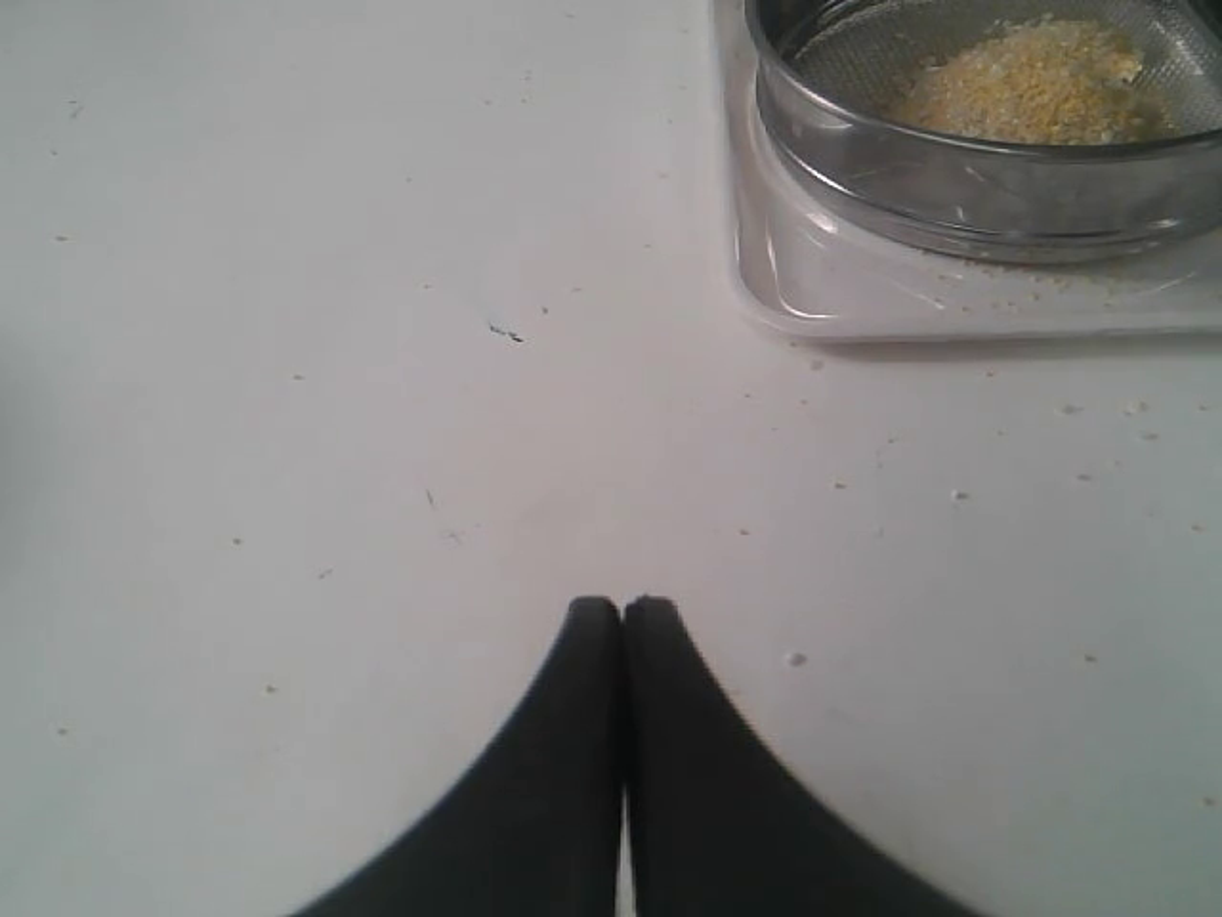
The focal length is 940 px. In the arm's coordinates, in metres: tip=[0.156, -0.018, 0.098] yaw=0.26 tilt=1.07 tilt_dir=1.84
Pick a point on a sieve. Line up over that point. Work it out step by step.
Sieve: pixel (837, 58)
Going straight down, the gripper lands at: (622, 893)
Gap right in the image ≈ 0.096 m
Gap up in the image ≈ 0.336 m
Image right, in the arm's axes = (cos(yaw), sin(yaw)) = (cos(0.26), sin(0.26)) = (0.966, 0.257)
Image up, in the arm's axes = (-sin(yaw), cos(yaw)) = (-0.257, 0.966)
Move = gap right · image right + gap up · image up = 0.096 · (0.966, 0.257) + 0.336 · (-0.257, 0.966) = (0.006, 0.349) m
Goal = tip + move = (0.156, -0.018) + (0.006, 0.349) = (0.162, 0.331) m
Distance to move = √(0.006² + 0.349²) = 0.349 m
Already lined up (within 0.02 m)? 0.349 ≥ 0.02, so no
